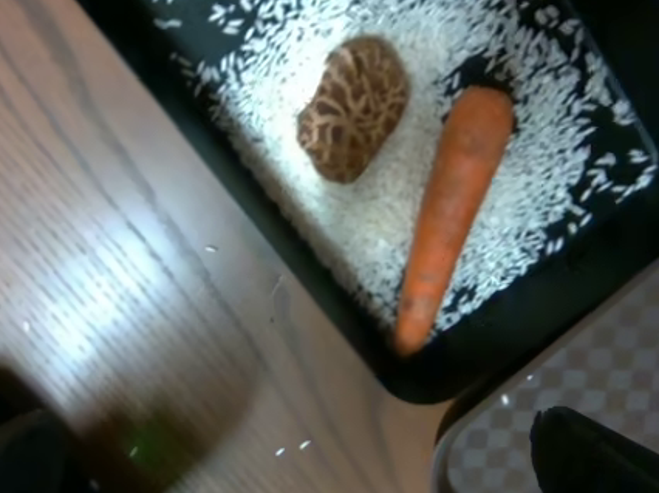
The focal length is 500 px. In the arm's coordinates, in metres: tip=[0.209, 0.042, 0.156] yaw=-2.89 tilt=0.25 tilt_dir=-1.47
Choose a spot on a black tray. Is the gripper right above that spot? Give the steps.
Black tray: at (464, 363)
Spot straight below the gripper: (284, 261)
Gap right in the picture ~ 0.094 m
Gap up in the picture ~ -0.054 m
Picture right, in the arm's axes = (cos(yaw), sin(yaw)) = (cos(-2.89), sin(-2.89)) = (-0.969, -0.249)
Picture up, in the arm's axes = (-sin(yaw), cos(yaw)) = (0.249, -0.969)
Move = gap right * picture right + gap up * picture up = 0.094 * (-0.969, -0.249) + (-0.054) * (0.249, -0.969) = (-0.105, 0.029) m
New position = tip + move = (0.209, 0.042) + (-0.105, 0.029) = (0.104, 0.071) m
Distance to move = sqrt((-0.105)**2 + 0.029**2) = 0.109 m
Lined up (within 0.02 m)? 0.109 >= 0.02, so no
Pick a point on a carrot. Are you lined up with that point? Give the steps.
Carrot: at (477, 129)
Spot straight below the gripper: (284, 261)
Gap right in the picture ~ 0.083 m
Gap up in the picture ~ 0.063 m
Picture right, in the arm's axes = (cos(yaw), sin(yaw)) = (cos(-2.89), sin(-2.89)) = (-0.969, -0.249)
Picture up, in the arm's axes = (-sin(yaw), cos(yaw)) = (0.249, -0.969)
Move = gap right * picture right + gap up * picture up = 0.083 * (-0.969, -0.249) + 0.063 * (0.249, -0.969) = (-0.065, -0.082) m
New position = tip + move = (0.209, 0.042) + (-0.065, -0.082) = (0.144, -0.040) m
Distance to move = sqrt((-0.065)**2 + (-0.082)**2) = 0.105 m
Lined up (within 0.02 m)? 0.105 >= 0.02, so no
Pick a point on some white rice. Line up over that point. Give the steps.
White rice: at (446, 20)
Spot straight below the gripper: (284, 261)
Gap right in the picture ~ 0.076 m
Gap up in the picture ~ 0.115 m
Picture right, in the arm's axes = (cos(yaw), sin(yaw)) = (cos(-2.89), sin(-2.89)) = (-0.969, -0.249)
Picture up, in the arm's axes = (-sin(yaw), cos(yaw)) = (0.249, -0.969)
Move = gap right * picture right + gap up * picture up = 0.076 * (-0.969, -0.249) + 0.115 * (0.249, -0.969) = (-0.045, -0.130) m
New position = tip + move = (0.209, 0.042) + (-0.045, -0.130) = (0.164, -0.088) m
Distance to move = sqrt((-0.045)**2 + (-0.130)**2) = 0.138 m
Already lined up (within 0.02 m)? 0.138 >= 0.02, so no
